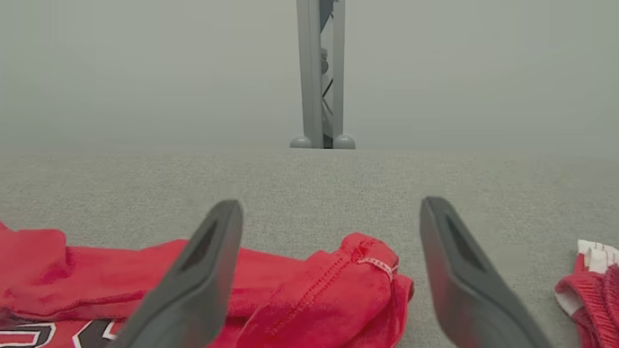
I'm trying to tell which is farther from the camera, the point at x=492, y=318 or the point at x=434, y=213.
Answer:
The point at x=434, y=213
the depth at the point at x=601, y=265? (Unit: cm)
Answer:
28.9 cm
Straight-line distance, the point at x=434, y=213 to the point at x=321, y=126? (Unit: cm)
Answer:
69.1 cm
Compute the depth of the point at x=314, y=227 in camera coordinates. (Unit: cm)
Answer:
34.9 cm
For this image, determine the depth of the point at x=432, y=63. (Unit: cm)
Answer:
70.2 cm
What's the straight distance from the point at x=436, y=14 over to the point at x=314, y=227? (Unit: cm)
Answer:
46.4 cm
